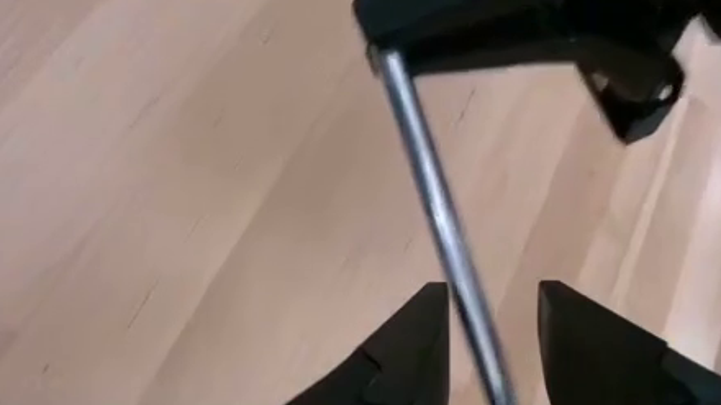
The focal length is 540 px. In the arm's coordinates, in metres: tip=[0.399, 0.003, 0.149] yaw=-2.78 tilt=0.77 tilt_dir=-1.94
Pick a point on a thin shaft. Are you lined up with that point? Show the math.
Thin shaft: at (441, 232)
Spot straight below the gripper: (487, 310)
Gap right in the picture: about -0.008 m
Gap up in the picture: about 0.016 m
Picture right, in the arm's axes = (cos(yaw), sin(yaw)) = (cos(-2.78), sin(-2.78)) = (-0.935, -0.354)
Picture up, in the arm's axes = (-sin(yaw), cos(yaw)) = (0.354, -0.935)
Move = gap right * picture right + gap up * picture up = -0.008 * (-0.935, -0.354) + 0.016 * (0.354, -0.935) = (0.013, -0.012) m
New position = tip + move = (0.399, 0.003) + (0.013, -0.012) = (0.412, -0.009) m
Length of the move = sqrt(0.013^2 + (-0.012)^2) = 0.018 m
Lined up (within 0.02 m)? 0.018 < 0.02, so yes
